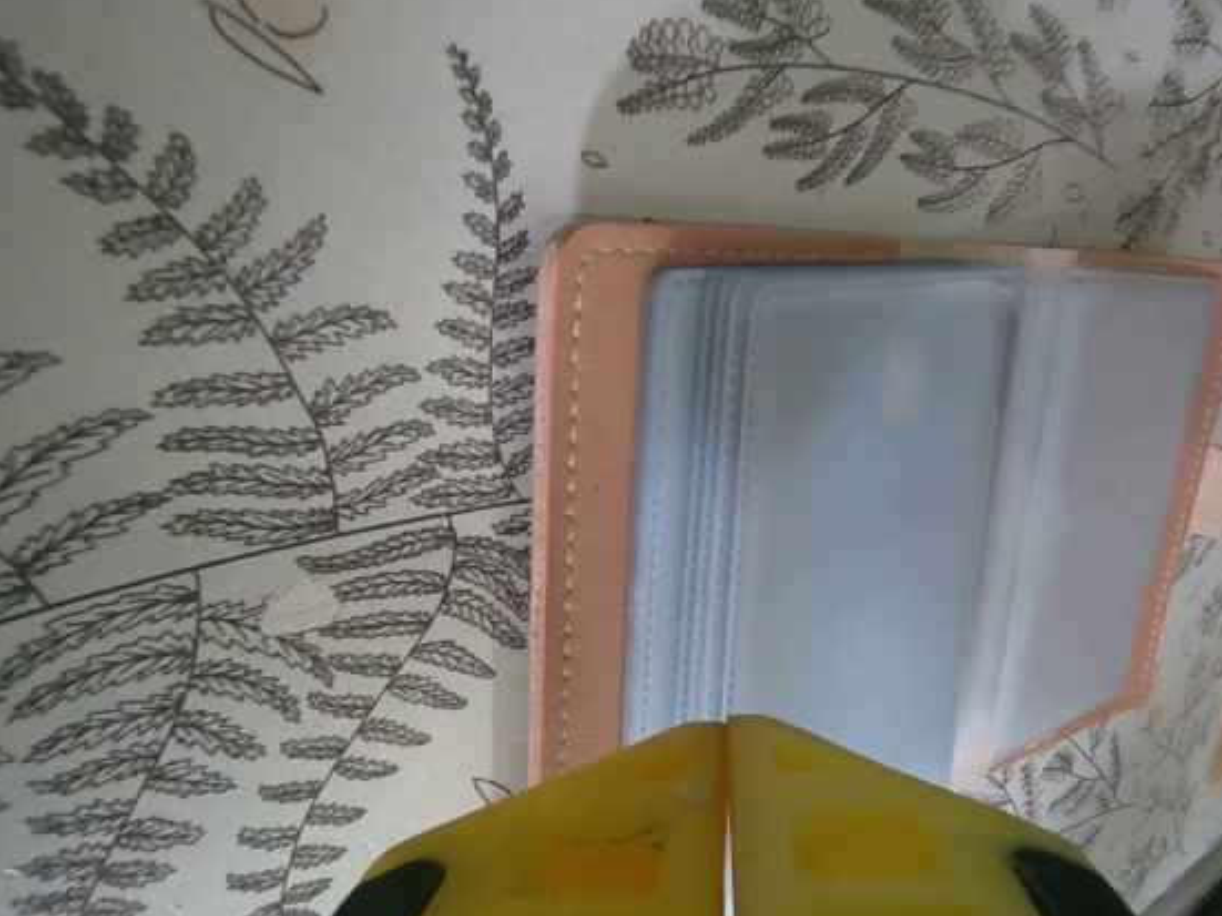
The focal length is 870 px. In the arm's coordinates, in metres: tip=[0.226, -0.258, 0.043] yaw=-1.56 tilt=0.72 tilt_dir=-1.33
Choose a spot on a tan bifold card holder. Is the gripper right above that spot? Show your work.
Tan bifold card holder: at (870, 482)
Going straight down, the gripper lands at: (627, 686)
Offset right in the picture ≈ 0.036 m
Offset up in the picture ≈ 0.021 m
Picture right, in the arm's axes = (cos(yaw), sin(yaw)) = (cos(-1.56), sin(-1.56)) = (0.011, -1.000)
Picture up, in the arm's axes = (-sin(yaw), cos(yaw)) = (1.000, 0.011)
Move = offset right × picture right + offset up × picture up = 0.036 × (0.011, -1.000) + 0.021 × (1.000, 0.011) = (0.021, -0.036) m
New position = tip + move = (0.226, -0.258) + (0.021, -0.036) = (0.247, -0.294) m
Length of the move = √(0.021² + (-0.036)²) = 0.042 m
Lined up (within 0.02 m)? 0.042 ≥ 0.02, so no
